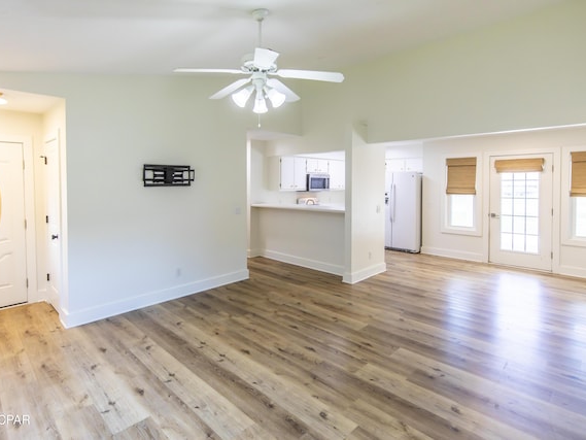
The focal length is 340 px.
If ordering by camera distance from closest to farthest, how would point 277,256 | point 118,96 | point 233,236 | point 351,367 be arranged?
point 351,367 → point 118,96 → point 233,236 → point 277,256

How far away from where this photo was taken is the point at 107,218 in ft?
12.6

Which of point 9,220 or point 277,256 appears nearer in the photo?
point 9,220

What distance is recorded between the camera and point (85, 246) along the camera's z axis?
368 cm

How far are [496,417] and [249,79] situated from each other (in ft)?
9.70

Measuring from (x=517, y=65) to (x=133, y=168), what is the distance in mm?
4578

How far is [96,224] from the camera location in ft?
12.3

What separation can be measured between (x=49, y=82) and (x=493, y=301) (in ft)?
18.7

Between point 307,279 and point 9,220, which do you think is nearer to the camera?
point 9,220

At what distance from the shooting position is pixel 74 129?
355 centimetres

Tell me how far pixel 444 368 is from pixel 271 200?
529 centimetres

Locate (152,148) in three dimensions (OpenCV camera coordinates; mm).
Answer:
(-1733, -879, 4160)

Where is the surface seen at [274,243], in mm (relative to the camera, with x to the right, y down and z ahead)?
(-381, 480, 6903)

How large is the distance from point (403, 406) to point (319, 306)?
198 cm

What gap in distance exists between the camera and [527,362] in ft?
9.71

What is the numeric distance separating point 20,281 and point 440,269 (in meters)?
6.39

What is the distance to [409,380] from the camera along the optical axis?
2674 millimetres

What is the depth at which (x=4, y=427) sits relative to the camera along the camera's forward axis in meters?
2.13

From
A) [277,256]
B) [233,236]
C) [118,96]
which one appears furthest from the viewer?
[277,256]

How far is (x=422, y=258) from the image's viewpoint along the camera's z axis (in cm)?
708

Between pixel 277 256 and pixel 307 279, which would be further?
pixel 277 256

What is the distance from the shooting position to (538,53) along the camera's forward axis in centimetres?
377

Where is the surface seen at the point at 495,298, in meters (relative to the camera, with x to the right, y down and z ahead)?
(2.70, 1.04, 4.60)
